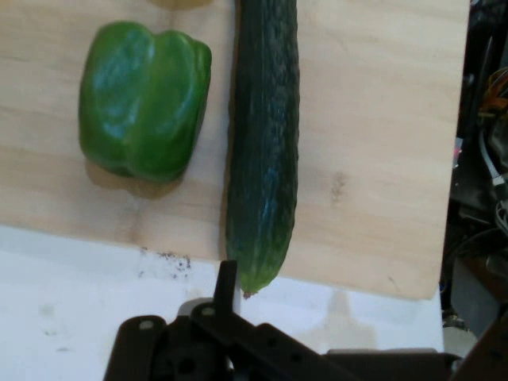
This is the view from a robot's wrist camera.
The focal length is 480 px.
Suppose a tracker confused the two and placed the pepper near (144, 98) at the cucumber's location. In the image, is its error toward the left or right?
Right.
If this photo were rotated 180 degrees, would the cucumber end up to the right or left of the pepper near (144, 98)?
Left.
